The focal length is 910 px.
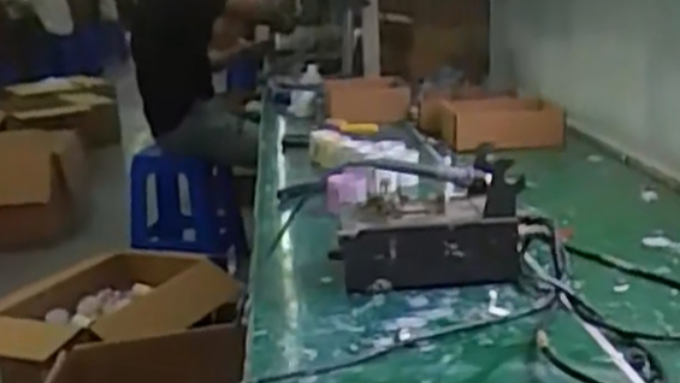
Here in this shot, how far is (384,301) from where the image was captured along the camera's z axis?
89.4 cm

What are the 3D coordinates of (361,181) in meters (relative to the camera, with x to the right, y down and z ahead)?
(0.030, -0.014, 1.231)

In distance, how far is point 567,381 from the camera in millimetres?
711

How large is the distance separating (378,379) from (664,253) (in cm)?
48.7

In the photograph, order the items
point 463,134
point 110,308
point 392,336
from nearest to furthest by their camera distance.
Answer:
point 392,336 → point 463,134 → point 110,308

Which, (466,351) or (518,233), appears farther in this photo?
(518,233)

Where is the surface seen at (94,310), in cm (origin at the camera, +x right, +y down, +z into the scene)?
(-70.7, 34.3, 267.1)

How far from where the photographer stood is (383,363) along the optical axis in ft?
2.507

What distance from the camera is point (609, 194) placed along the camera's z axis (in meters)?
1.344

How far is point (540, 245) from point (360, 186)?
0.881 feet

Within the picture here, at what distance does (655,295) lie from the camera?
0.932 meters

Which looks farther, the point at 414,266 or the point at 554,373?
the point at 414,266

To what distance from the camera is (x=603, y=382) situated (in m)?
0.710

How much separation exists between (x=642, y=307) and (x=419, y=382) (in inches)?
11.97

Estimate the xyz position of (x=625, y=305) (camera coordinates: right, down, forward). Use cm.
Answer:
(29.0, 11.6, 91.2)

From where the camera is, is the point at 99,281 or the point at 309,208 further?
the point at 99,281

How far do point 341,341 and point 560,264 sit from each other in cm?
26.3

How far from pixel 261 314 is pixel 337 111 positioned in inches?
50.33

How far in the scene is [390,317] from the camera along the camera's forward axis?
85.8 centimetres

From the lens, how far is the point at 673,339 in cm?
80.8

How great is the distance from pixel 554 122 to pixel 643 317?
35.73 inches

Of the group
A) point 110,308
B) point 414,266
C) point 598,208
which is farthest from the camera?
point 110,308

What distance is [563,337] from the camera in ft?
2.574
